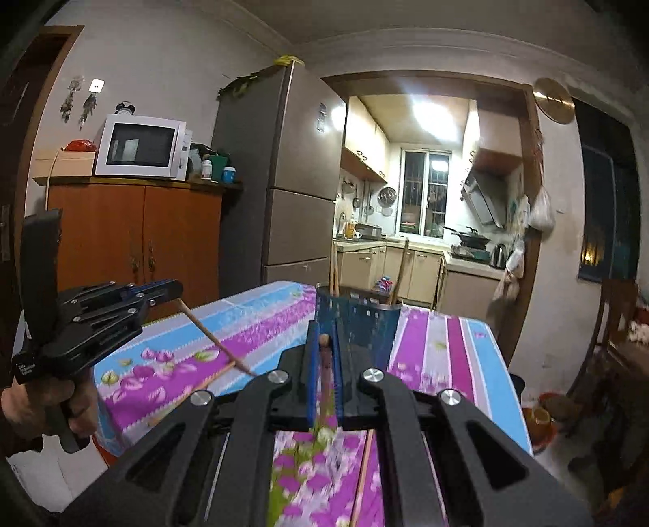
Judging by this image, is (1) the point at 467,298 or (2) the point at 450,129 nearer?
(1) the point at 467,298

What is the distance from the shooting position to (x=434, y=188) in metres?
3.378

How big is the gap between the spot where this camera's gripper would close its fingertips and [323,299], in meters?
0.279

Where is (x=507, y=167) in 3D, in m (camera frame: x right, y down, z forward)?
(1.525, -0.844, 1.552)

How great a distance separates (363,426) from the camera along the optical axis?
63 mm

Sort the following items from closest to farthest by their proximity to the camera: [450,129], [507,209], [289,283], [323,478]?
[323,478] → [289,283] → [507,209] → [450,129]

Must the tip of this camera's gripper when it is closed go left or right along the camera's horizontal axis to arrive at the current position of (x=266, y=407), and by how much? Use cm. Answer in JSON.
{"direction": "left", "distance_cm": 1.8}

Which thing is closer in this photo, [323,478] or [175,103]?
[323,478]

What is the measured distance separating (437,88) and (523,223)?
110.9 centimetres

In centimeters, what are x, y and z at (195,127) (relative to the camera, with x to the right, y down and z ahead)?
(-77.3, -83.4, 115.4)

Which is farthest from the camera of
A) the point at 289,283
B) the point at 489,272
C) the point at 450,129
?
the point at 450,129

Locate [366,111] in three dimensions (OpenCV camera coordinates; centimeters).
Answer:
(45.4, -174.3, 235.5)

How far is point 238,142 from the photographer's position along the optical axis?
1145 millimetres

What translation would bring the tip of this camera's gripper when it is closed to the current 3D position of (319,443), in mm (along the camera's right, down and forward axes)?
(-8, 178, 120)

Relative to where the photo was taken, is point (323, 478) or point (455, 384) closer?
point (323, 478)

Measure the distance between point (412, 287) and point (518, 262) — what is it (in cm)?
199.6

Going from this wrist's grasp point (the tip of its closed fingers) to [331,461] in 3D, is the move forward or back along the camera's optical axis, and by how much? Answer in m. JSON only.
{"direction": "forward", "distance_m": 0.093}

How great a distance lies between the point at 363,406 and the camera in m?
0.065

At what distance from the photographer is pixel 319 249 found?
141.8 cm

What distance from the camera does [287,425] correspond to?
0.060 m

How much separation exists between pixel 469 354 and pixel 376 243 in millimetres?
2489

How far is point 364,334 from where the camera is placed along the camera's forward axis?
0.378 metres

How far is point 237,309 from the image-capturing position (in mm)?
638

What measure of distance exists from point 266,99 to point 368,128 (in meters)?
1.842

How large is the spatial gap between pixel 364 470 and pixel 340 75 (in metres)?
2.111

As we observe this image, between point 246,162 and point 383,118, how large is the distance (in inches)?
88.11

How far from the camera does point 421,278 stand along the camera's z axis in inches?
121.09
